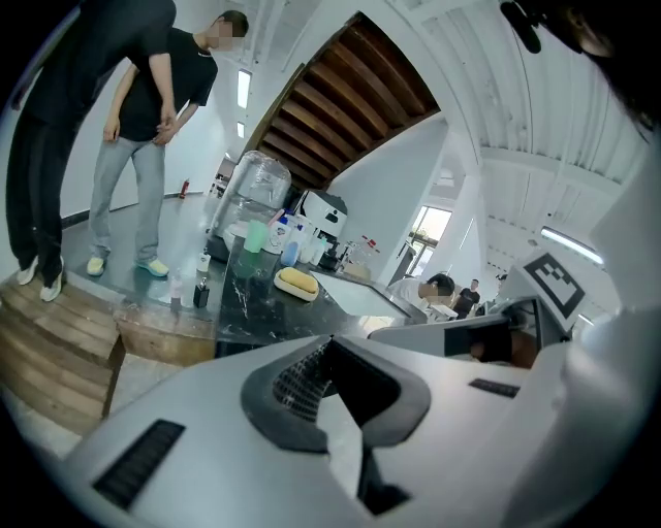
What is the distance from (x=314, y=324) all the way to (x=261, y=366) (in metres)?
0.219

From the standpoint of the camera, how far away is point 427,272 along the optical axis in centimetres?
177.6

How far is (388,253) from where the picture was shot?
137.7cm

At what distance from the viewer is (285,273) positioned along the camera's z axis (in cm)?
34.9

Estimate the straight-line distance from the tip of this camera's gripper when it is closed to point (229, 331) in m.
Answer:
0.148

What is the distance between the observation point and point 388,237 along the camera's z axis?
1407 millimetres

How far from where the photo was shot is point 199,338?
0.585 metres

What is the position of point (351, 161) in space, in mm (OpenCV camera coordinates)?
(305, -1455, 1995)

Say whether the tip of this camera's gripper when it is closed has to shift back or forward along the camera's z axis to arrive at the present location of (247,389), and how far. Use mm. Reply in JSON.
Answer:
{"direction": "back", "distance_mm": 63}

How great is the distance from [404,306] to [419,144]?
5.712 feet

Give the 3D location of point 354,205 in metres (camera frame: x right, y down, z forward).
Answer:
(0.298, -0.696, 1.827)

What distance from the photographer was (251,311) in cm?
22.0

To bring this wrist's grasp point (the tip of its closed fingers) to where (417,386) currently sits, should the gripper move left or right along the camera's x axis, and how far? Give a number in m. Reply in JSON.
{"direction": "right", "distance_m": 0.027}

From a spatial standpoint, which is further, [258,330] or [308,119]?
[308,119]

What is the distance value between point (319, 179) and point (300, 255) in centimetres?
241.2

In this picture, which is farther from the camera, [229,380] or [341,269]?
[341,269]

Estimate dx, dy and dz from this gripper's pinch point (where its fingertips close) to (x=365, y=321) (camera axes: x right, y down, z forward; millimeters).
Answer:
(81, 98, 271)

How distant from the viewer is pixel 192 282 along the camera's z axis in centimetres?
88.3

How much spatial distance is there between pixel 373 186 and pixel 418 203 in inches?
24.69

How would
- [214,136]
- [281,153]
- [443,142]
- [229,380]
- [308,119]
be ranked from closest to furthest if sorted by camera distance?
[229,380] < [443,142] < [308,119] < [281,153] < [214,136]

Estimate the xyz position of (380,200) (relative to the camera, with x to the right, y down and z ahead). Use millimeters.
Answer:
(540, -669, 1569)

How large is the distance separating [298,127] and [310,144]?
27.7 cm

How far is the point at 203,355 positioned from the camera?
613 millimetres

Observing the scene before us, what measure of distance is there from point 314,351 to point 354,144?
2.394m

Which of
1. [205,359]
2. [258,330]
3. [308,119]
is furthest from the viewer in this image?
[308,119]

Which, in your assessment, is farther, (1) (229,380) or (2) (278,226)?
(2) (278,226)

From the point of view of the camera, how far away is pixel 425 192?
124.9 cm
